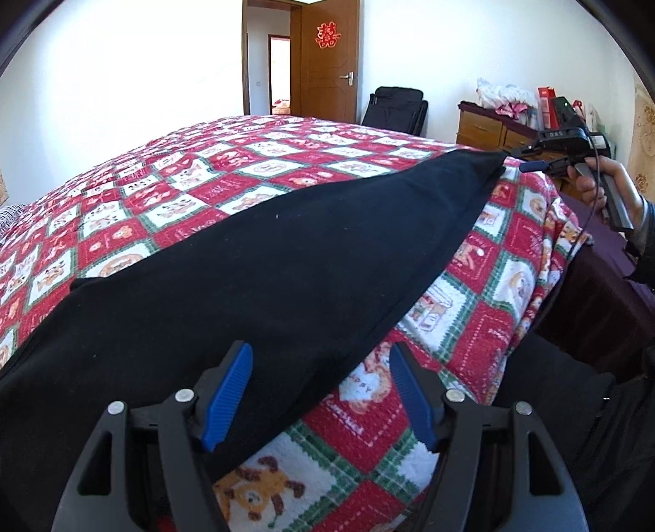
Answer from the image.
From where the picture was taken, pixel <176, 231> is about 23.0 cm away.
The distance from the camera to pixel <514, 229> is 25.9 cm.
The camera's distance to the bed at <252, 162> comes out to 41.6 cm.
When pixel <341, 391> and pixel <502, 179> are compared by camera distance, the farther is pixel <502, 179>.
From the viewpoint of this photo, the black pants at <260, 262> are 17.5 cm away.
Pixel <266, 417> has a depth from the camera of 10.3 cm.
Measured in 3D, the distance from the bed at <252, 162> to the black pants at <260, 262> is 31.6 cm.
